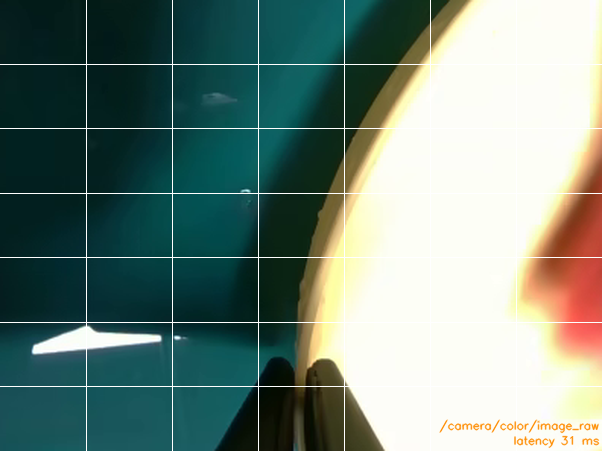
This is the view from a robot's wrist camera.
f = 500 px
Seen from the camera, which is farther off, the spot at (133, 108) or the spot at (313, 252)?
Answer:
spot at (313, 252)
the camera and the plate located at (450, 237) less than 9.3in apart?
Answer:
yes
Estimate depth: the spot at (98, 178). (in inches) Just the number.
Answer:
3.2
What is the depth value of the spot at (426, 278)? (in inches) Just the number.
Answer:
4.3
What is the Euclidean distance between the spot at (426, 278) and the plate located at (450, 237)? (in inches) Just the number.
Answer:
0.4
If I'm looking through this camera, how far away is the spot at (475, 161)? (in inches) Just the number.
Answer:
4.0
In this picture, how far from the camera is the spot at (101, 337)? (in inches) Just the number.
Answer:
3.7
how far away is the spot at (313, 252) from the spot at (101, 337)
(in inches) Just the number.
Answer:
1.7
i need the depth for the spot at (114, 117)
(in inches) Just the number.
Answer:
3.1
